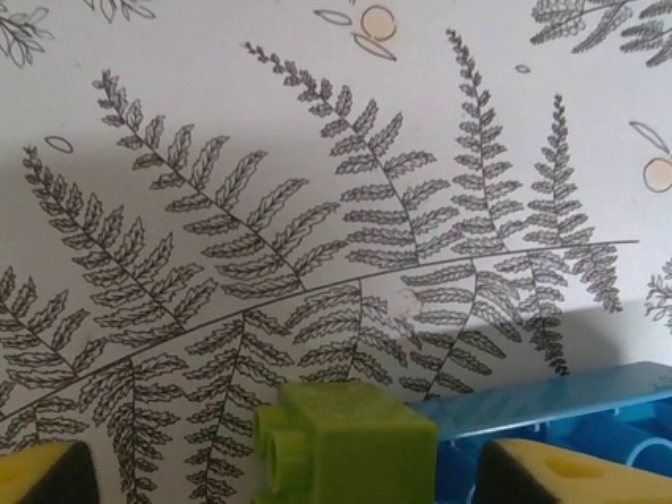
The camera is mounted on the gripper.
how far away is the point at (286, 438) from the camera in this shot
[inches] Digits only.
3.8
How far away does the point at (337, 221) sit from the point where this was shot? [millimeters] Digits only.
125
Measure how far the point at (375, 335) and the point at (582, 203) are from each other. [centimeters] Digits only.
5.6
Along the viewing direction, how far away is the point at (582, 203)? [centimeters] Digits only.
14.1
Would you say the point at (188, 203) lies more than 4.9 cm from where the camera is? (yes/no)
Yes
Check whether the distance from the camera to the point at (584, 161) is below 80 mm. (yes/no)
No
